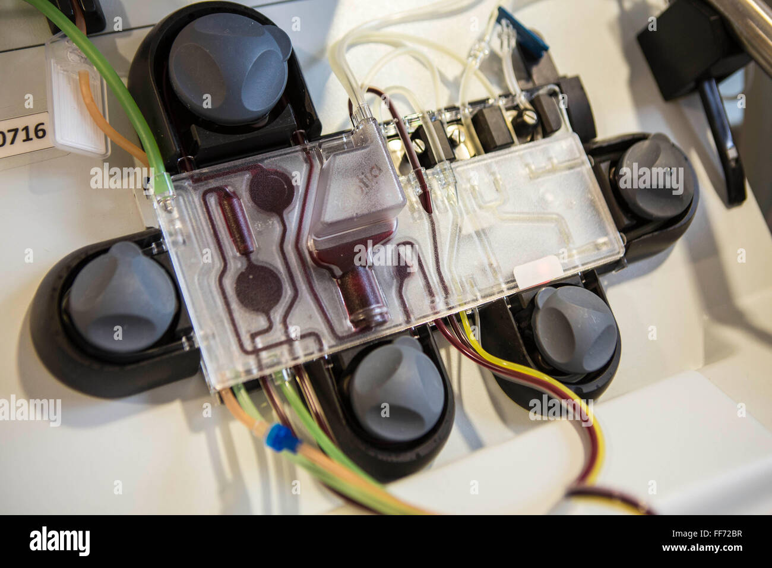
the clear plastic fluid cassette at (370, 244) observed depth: 34.9cm
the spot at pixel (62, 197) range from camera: 36.1cm
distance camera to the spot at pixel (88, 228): 35.9cm
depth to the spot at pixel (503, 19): 42.1cm
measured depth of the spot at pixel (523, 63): 42.3cm
